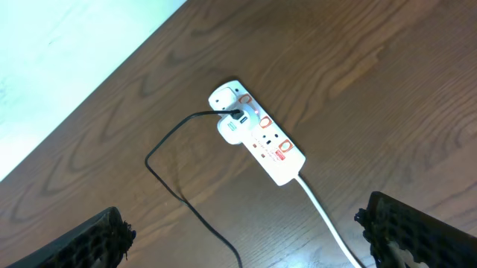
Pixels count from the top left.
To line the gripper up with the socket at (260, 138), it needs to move 4.0 cm right.
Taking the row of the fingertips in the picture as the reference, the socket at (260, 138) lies above it.
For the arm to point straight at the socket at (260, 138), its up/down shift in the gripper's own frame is 11.4 cm down.
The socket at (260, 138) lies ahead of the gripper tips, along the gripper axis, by 31.3 cm.
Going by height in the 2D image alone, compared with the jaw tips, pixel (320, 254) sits lower.
